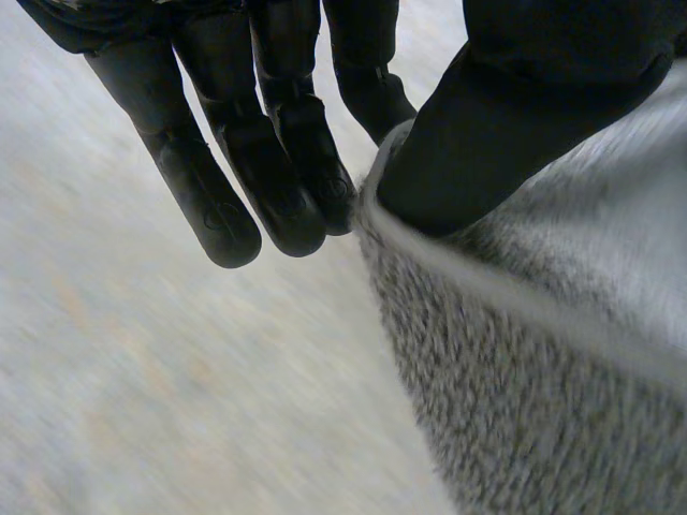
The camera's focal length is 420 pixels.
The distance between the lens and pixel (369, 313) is 0.647 meters.
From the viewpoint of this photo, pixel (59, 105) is 0.631 meters away.
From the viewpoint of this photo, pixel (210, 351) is 0.598 meters away.
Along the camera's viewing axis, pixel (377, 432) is 0.614 meters out.
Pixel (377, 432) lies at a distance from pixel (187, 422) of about 0.268 meters.
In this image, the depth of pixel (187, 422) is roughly 0.575 meters.
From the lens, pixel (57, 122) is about 0.626 meters away.
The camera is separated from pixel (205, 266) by 0.618 meters.
